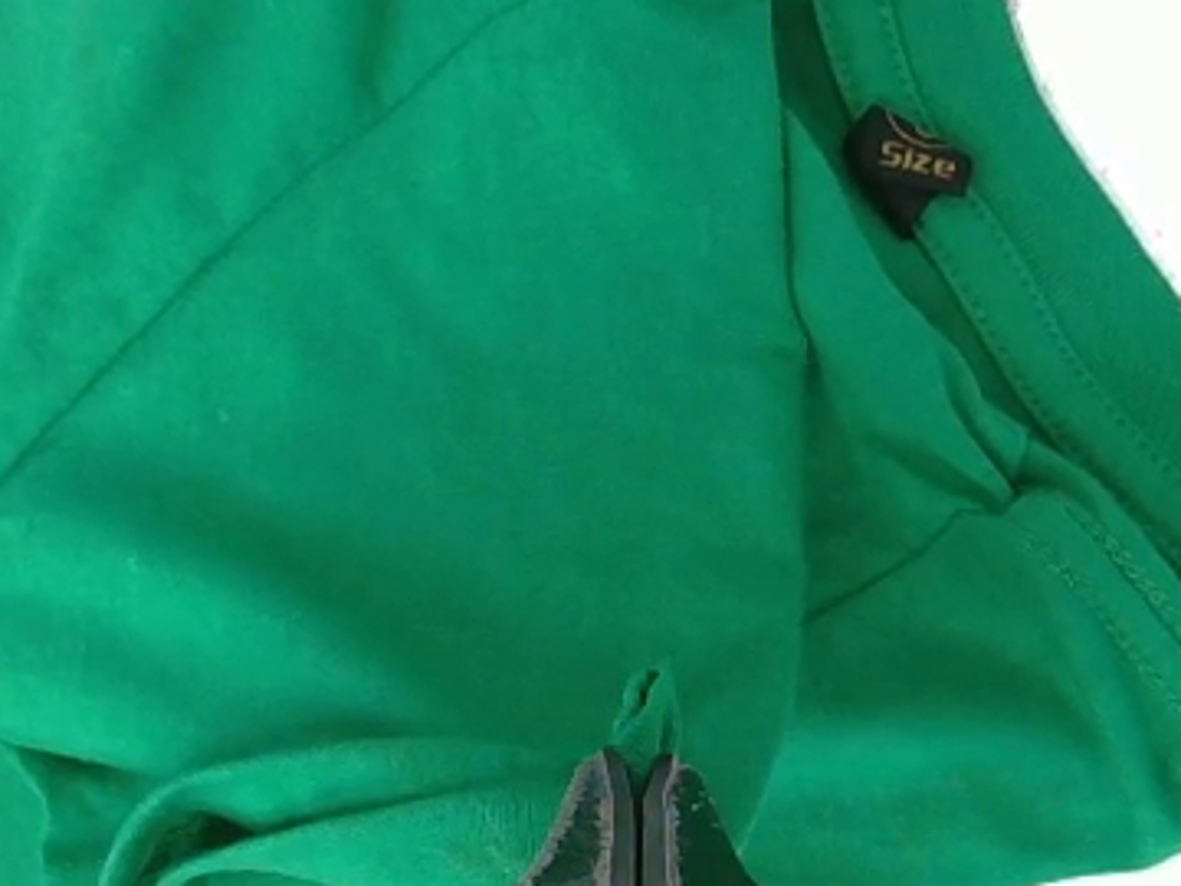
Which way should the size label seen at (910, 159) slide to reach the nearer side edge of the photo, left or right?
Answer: right
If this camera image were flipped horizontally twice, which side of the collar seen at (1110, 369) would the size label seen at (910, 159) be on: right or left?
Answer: left
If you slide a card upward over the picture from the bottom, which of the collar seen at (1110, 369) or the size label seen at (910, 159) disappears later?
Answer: the size label
